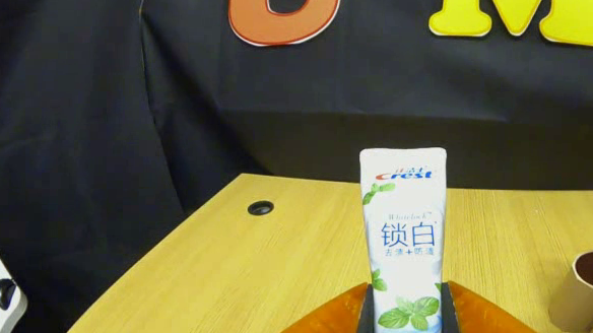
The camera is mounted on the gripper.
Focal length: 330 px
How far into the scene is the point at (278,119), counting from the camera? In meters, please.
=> 0.655 m.
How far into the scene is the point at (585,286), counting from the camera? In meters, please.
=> 0.183 m.
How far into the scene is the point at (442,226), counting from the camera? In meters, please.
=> 0.115 m.
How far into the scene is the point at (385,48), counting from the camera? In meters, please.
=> 0.524 m.
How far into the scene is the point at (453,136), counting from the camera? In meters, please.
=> 0.518 m.
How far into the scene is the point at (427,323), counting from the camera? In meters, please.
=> 0.105 m.
